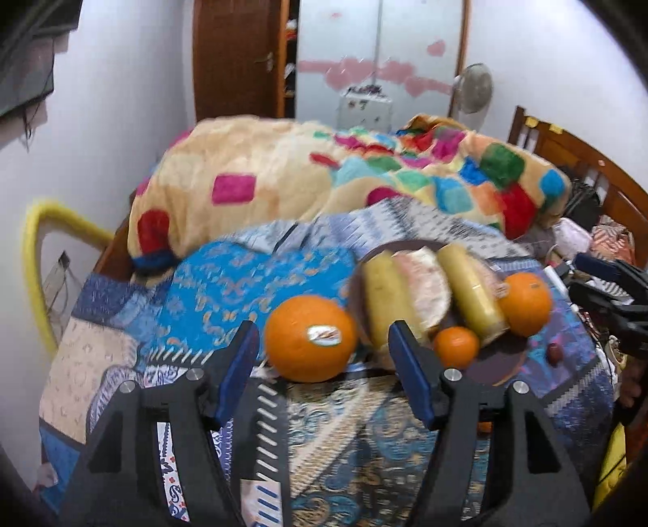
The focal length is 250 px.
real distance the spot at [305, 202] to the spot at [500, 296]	14.7 inches.
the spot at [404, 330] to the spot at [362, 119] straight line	66.6 inches.
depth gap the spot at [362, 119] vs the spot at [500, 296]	50.4 inches.
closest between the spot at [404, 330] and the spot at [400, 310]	The spot at [404, 330].
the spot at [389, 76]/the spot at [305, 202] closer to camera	The spot at [305, 202].
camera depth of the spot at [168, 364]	6.7 inches.
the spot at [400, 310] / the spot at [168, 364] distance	7.7 inches.
